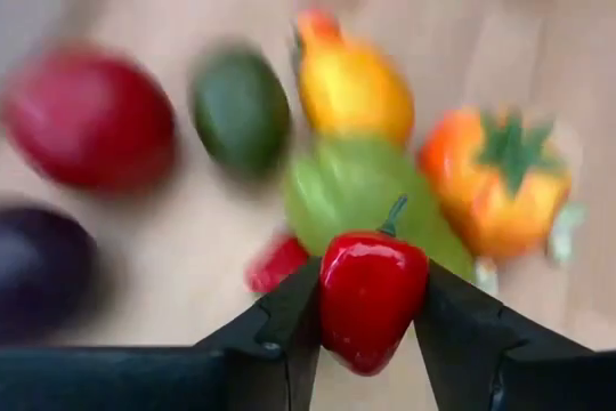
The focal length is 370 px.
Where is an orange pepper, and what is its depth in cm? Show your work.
Pixel: (495, 170)
Endpoints: (465, 109), (540, 245)
Size in pixels = √((540 − 465)² + (245 − 109)²) = 155 px
Actual size ≈ 7.8 cm
Distance = focal length × actual size ÷ size in pixels = 370 × 7.8 ÷ 155 = 18.6 cm
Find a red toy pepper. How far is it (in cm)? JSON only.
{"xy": [373, 274], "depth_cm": 8.2}
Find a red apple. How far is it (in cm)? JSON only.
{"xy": [87, 115], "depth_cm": 15.8}
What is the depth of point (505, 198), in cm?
17.0
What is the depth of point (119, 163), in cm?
16.5
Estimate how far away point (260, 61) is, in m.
0.199
